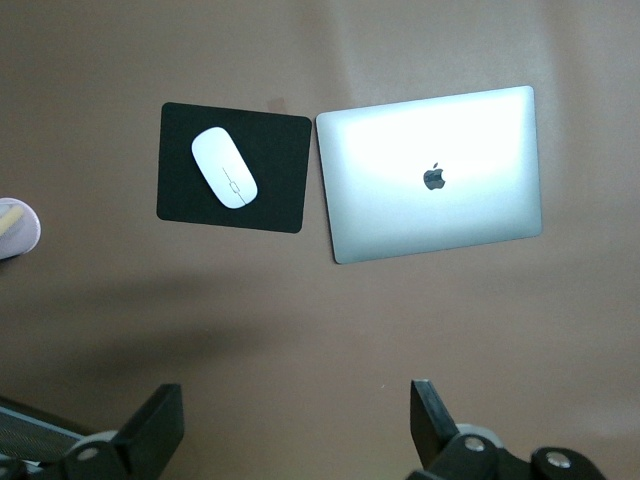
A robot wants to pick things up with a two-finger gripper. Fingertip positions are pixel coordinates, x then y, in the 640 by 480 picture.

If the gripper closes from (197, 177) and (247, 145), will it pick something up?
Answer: Yes

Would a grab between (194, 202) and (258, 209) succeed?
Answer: No

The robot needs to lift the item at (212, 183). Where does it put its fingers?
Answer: [[201, 181], [250, 155]]

